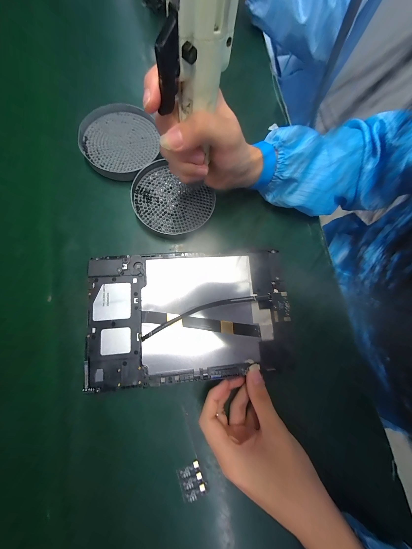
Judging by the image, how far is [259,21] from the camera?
332 millimetres

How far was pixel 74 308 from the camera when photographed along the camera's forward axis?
24.3 centimetres

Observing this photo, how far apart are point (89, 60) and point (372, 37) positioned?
0.856 m

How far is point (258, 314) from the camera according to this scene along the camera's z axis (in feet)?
0.777

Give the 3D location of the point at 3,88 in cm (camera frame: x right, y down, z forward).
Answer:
(-46.9, -43.0, 43.3)

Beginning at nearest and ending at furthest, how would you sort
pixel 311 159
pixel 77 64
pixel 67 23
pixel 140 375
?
pixel 140 375, pixel 311 159, pixel 67 23, pixel 77 64

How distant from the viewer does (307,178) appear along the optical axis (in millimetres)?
248

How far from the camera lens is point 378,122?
24.1 cm

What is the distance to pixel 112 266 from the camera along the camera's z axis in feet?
0.738

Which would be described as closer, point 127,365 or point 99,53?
point 127,365

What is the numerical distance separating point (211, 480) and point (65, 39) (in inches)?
33.24

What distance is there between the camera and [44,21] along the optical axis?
0.383 meters

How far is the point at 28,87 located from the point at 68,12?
0.592ft

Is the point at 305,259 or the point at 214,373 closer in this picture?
the point at 214,373

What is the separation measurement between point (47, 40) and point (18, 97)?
14.3 centimetres

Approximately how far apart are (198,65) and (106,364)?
0.912ft

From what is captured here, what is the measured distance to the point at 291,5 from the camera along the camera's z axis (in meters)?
0.305

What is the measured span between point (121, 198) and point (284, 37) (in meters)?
0.425

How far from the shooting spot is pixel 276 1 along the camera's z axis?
0.991 ft

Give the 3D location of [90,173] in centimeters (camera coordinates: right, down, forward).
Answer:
(-17.2, -15.0, 27.7)

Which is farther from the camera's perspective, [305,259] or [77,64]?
[77,64]

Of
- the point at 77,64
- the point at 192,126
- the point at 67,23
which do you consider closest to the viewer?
the point at 192,126

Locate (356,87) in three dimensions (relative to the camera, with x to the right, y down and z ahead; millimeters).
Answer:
(522, -650, 647)
